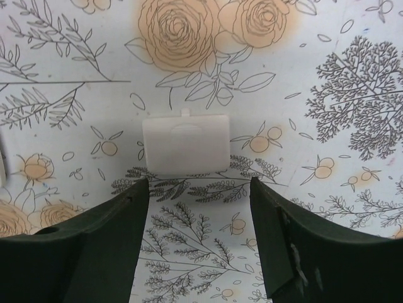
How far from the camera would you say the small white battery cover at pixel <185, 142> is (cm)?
That's 14.6 cm.
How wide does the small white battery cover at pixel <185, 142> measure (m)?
Something like 0.051 m.
